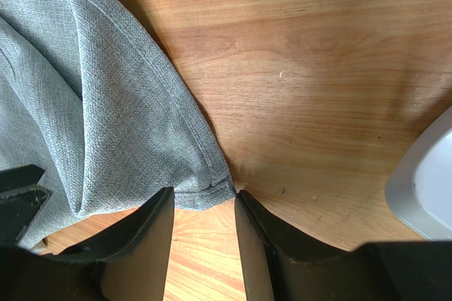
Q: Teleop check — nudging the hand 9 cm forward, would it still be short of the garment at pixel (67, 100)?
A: no
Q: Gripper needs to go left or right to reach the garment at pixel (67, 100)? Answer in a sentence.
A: With respect to the fingers, the garment at pixel (67, 100) is located on the left.
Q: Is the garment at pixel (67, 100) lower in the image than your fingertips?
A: No.
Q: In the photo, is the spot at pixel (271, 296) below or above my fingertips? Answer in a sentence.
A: The spot at pixel (271, 296) appears below the fingertips in the photo.
